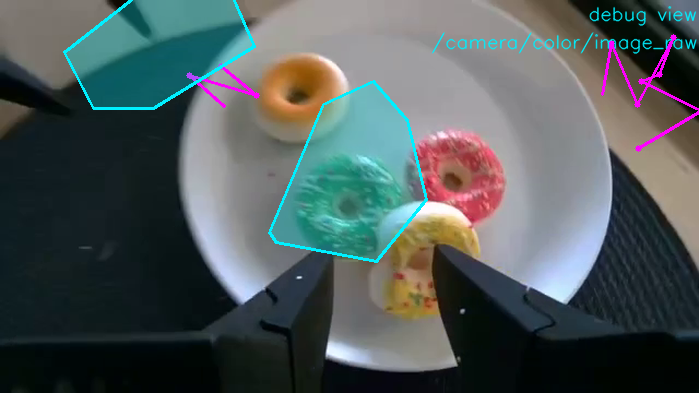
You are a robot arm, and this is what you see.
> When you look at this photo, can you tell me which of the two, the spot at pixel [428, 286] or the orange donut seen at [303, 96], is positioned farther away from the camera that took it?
the orange donut seen at [303, 96]
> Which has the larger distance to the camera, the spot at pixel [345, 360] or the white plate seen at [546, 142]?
the white plate seen at [546, 142]
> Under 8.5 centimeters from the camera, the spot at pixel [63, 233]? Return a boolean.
false
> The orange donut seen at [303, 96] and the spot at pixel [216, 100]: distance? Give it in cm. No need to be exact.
4 centimeters
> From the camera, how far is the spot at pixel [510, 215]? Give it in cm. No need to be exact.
17 centimeters
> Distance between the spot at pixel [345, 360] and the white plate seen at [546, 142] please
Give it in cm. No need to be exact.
14 centimeters
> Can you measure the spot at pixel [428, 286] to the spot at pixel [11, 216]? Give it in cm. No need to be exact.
21 centimeters
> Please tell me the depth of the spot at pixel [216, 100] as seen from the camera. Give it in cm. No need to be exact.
18 centimeters
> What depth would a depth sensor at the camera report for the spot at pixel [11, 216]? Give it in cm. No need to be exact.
18 centimeters
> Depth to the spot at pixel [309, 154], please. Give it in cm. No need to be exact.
18 centimeters
